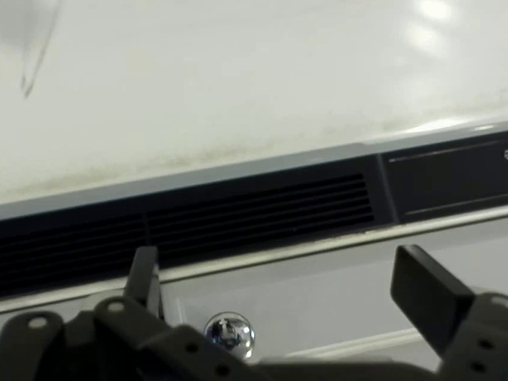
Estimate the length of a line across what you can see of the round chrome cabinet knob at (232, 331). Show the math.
Physical span ≈ 3.1 cm
Edges: (210, 318), (254, 344)
Span in the image = √((254 - 210)² + (344 - 318)²) = 51 px
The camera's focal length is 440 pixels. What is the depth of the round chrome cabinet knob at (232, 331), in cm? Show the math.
Depth = focal length × physical span / span in the image = 440 × 3.1 / 51 = 26.7 cm
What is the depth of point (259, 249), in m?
0.281
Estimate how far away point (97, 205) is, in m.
0.284
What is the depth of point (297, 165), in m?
0.293
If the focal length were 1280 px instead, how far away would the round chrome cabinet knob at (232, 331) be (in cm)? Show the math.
Depth = focal length × physical span / span in the image = 1280 × 3.1 / 51 = 77.8 cm
